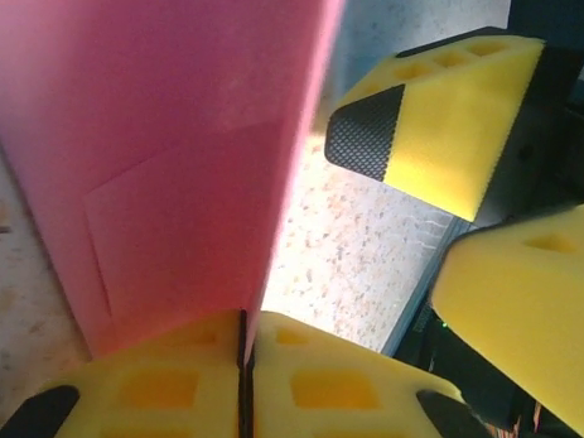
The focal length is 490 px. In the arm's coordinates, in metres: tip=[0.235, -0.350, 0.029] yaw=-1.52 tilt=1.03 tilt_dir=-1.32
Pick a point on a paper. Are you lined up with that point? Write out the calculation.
Paper: at (151, 81)
Going straight down, the gripper lands at: (185, 311)
Offset right in the image ~ -0.005 m
Offset up in the image ~ 0.047 m
Image right, in the arm's axes = (cos(yaw), sin(yaw)) = (cos(-1.52), sin(-1.52)) = (0.051, -0.999)
Image up, in the arm's axes = (-sin(yaw), cos(yaw)) = (0.999, 0.051)
Move = offset right * image right + offset up * image up = -0.005 * (0.051, -0.999) + 0.047 * (0.999, 0.051) = (0.047, 0.007) m
Goal = tip + move = (0.235, -0.350) + (0.047, 0.007) = (0.282, -0.343) m
Length of the move = sqrt(0.047**2 + 0.007**2) = 0.048 m
Lined up (within 0.02 m)? 0.048 >= 0.02, so no
